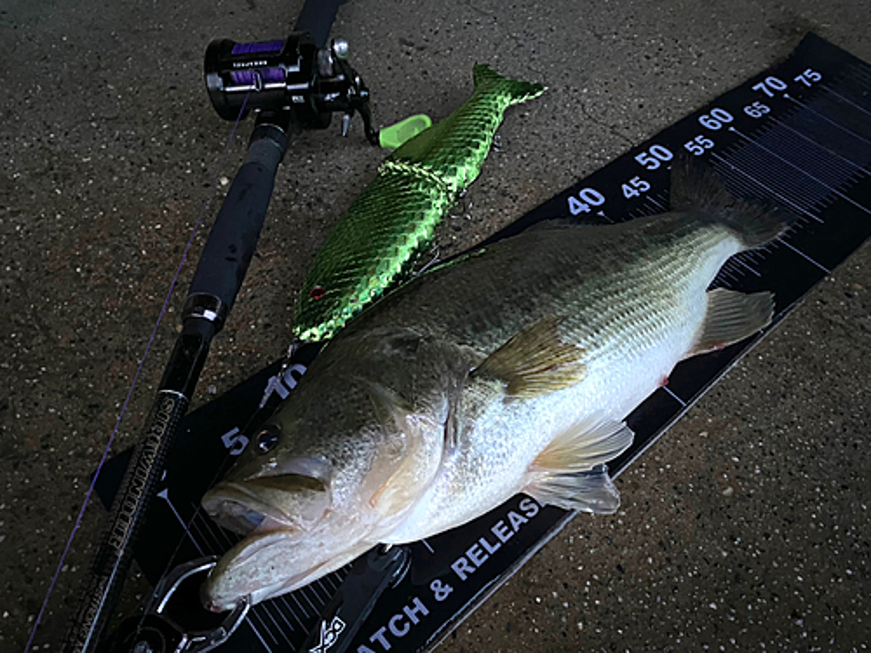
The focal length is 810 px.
Q: What's the depth of the green soft plastic lure in this frame? A rough figure will do.
A: around 60 centimeters
Q: Say which is nearer to the lens: the baitcasting reel or the largemouth bass at x=485, y=387.
A: the largemouth bass
Q: Whats the length of the green soft plastic lure
A rough figure will do.
A: around 25 centimeters
Q: Quick one: is the green soft plastic lure under 15 centimeters wide? Answer yes or no.
A: yes
Q: Say the depth of the rod grip. A rough figure will do.
A: around 55 centimeters
Q: need width of the rod grip
A rough figure will do.
A: around 3 centimeters
Q: How wide does the largemouth bass at x=485, y=387 measure? A rough figure will do.
A: around 16 centimeters
